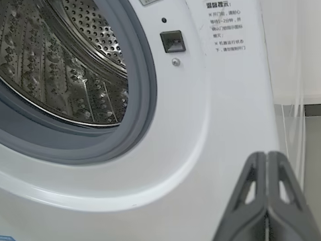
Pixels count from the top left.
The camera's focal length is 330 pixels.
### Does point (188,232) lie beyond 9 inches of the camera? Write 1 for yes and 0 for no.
1

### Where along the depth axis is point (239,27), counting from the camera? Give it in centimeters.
30.3 centimeters

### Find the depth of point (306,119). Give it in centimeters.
96.1 centimeters

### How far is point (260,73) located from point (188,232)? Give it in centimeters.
30.3 centimeters

